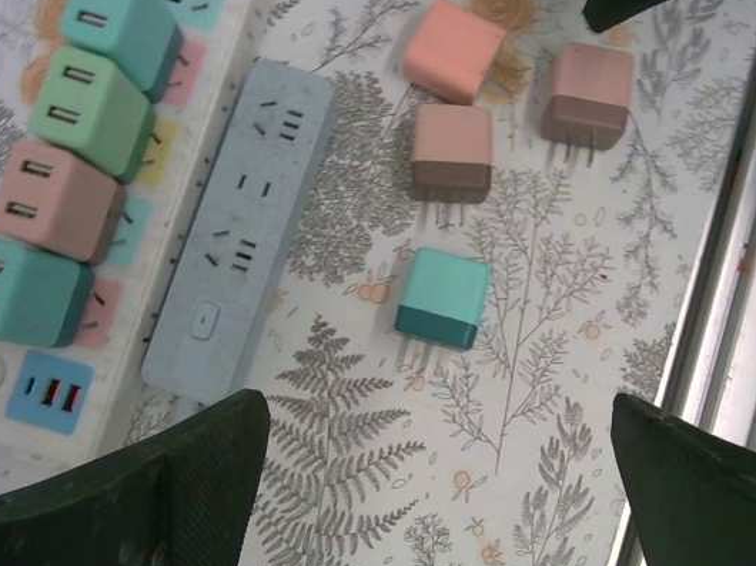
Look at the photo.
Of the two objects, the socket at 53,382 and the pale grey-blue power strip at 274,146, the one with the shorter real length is the socket.
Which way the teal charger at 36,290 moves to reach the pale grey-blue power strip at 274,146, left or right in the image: right.
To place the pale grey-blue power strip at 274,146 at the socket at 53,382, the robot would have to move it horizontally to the left in the image.
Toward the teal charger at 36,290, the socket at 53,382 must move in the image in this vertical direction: up.
